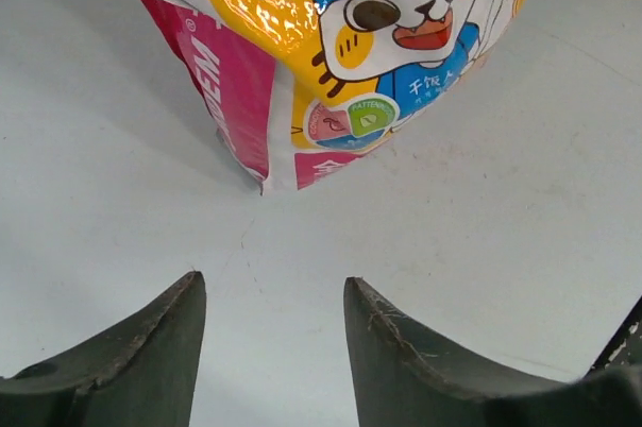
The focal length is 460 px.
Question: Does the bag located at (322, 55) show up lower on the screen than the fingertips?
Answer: No.

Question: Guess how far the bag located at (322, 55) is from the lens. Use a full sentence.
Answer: The bag located at (322, 55) sits 8.1 inches from the camera.

